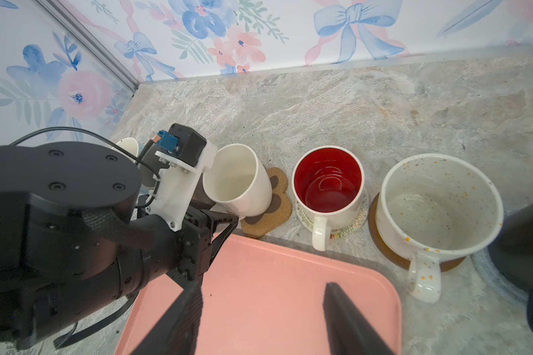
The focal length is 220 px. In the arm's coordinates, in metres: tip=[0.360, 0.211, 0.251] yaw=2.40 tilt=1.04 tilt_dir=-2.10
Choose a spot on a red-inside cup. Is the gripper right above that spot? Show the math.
Red-inside cup: pixel (328, 183)
Where the gripper would land: (321, 303)
Error right in the picture ≈ 0.033 m
Error up in the picture ≈ 0.146 m
Picture right, in the arm's axes = (cos(yaw), sin(yaw)) = (cos(2.40), sin(2.40)) = (-0.737, 0.675)
Picture up, in the arm's axes = (-sin(yaw), cos(yaw)) = (-0.675, -0.737)
Move = error right × picture right + error up × picture up = 0.033 × (-0.737, 0.675) + 0.146 × (-0.675, -0.737) = (-0.123, -0.085) m
Goal = tip + move = (0.360, 0.211) + (-0.123, -0.085) = (0.237, 0.126) m
Length of the move = √((-0.123)² + (-0.085)²) = 0.150 m
Lined up (within 0.02 m)? 0.150 ≥ 0.02, so no
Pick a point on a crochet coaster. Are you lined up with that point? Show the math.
Crochet coaster: pixel (348, 231)
Where the gripper would land: (321, 303)
Error right in the picture ≈ 0.050 m
Error up in the picture ≈ 0.081 m
Picture right, in the arm's axes = (cos(yaw), sin(yaw)) = (cos(2.40), sin(2.40)) = (-0.737, 0.675)
Picture up, in the arm's axes = (-sin(yaw), cos(yaw)) = (-0.675, -0.737)
Move = error right × picture right + error up × picture up = 0.050 × (-0.737, 0.675) + 0.081 × (-0.675, -0.737) = (-0.092, -0.026) m
Goal = tip + move = (0.360, 0.211) + (-0.092, -0.026) = (0.268, 0.185) m
Length of the move = √((-0.092)² + (-0.026)²) = 0.096 m
Lined up (within 0.02 m)? 0.096 ≥ 0.02, so no
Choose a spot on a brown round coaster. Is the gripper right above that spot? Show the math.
Brown round coaster: pixel (387, 253)
Where the gripper would land: (321, 303)
Error right in the picture ≈ 0.090 m
Error up in the picture ≈ 0.048 m
Picture right, in the arm's axes = (cos(yaw), sin(yaw)) = (cos(2.40), sin(2.40)) = (-0.737, 0.675)
Picture up, in the arm's axes = (-sin(yaw), cos(yaw)) = (-0.675, -0.737)
Move = error right × picture right + error up × picture up = 0.090 × (-0.737, 0.675) + 0.048 × (-0.675, -0.737) = (-0.099, 0.025) m
Goal = tip + move = (0.360, 0.211) + (-0.099, 0.025) = (0.261, 0.236) m
Length of the move = √((-0.099)² + 0.025²) = 0.102 m
Lined up (within 0.02 m)? 0.102 ≥ 0.02, so no
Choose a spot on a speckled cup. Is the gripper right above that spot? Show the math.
Speckled cup: pixel (441, 203)
Where the gripper would land: (321, 303)
Error right in the picture ≈ 0.159 m
Error up in the picture ≈ 0.094 m
Picture right, in the arm's axes = (cos(yaw), sin(yaw)) = (cos(2.40), sin(2.40)) = (-0.737, 0.675)
Picture up, in the arm's axes = (-sin(yaw), cos(yaw)) = (-0.675, -0.737)
Move = error right × picture right + error up × picture up = 0.159 × (-0.737, 0.675) + 0.094 × (-0.675, -0.737) = (-0.181, 0.038) m
Goal = tip + move = (0.360, 0.211) + (-0.181, 0.038) = (0.179, 0.249) m
Length of the move = √((-0.181)² + 0.038²) = 0.185 m
Lined up (within 0.02 m)? 0.185 ≥ 0.02, so no
